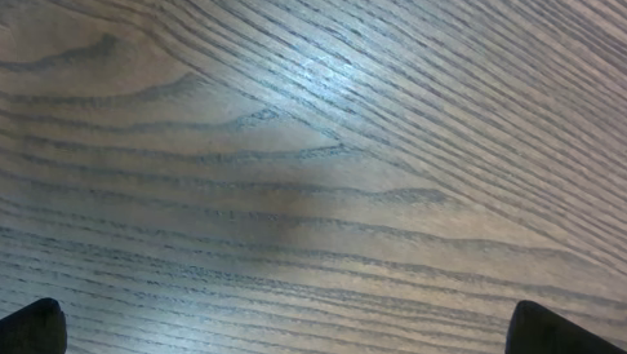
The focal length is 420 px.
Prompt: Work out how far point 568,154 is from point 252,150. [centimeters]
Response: 14.2cm

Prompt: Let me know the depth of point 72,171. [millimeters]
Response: 146mm

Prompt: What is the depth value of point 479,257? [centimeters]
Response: 19.8cm

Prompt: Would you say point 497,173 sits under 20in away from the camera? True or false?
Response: true

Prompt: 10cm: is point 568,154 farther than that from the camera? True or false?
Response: true

